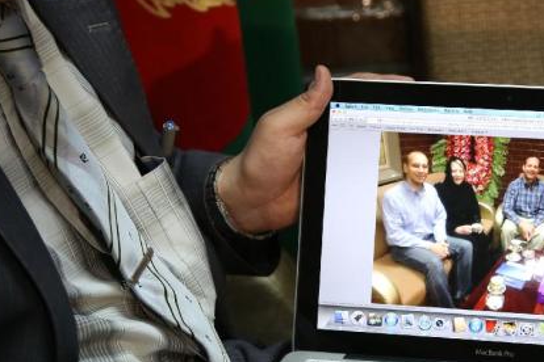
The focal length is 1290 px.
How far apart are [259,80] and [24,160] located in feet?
2.18

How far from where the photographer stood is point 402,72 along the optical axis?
70.2 inches

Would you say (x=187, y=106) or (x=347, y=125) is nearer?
(x=347, y=125)

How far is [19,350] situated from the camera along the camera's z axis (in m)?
0.90

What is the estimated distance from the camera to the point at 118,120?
3.64 feet

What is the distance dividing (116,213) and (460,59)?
686 millimetres

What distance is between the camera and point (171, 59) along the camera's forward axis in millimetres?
1461

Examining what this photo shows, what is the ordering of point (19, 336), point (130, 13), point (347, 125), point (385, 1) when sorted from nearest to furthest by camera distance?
point (19, 336) < point (347, 125) < point (130, 13) < point (385, 1)

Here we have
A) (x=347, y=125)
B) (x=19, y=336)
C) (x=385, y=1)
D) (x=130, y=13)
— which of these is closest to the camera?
(x=19, y=336)

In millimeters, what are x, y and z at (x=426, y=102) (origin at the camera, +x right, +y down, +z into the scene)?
(125, -64, 1040)

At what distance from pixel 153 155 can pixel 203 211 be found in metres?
0.08

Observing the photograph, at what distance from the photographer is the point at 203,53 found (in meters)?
1.46

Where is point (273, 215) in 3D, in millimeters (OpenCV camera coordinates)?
(2, 31, 1150)

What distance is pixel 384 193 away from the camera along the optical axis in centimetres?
105

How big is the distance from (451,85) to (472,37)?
0.53 m

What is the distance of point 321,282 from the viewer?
1064 millimetres

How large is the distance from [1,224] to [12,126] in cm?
11

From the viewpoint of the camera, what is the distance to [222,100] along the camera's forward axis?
58.7 inches

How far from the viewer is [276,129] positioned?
1076 millimetres

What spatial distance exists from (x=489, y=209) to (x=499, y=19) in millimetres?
572

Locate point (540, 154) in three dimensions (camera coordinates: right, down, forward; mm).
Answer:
(215, -22, 1017)

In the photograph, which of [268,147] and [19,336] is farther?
[268,147]

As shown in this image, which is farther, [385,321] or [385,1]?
[385,1]
